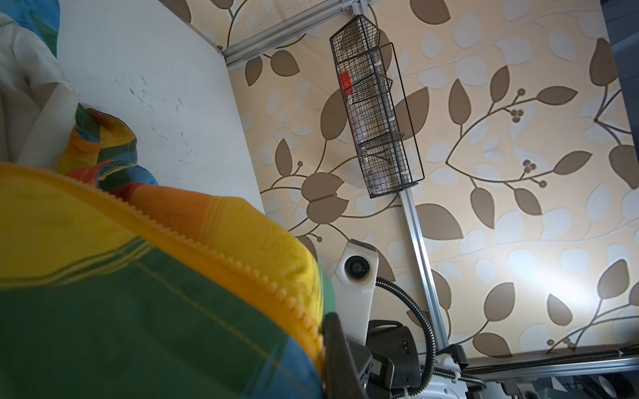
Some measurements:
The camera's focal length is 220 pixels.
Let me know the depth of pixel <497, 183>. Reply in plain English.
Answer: Looks like 59.4 centimetres.
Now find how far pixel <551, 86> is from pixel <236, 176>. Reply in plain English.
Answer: About 81.9 centimetres.
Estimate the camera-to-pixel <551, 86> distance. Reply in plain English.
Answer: Roughly 55.5 centimetres from the viewpoint.
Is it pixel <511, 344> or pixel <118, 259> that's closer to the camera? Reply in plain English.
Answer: Pretty sure it's pixel <118, 259>.
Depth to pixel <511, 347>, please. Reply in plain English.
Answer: 61.7 centimetres from the camera.
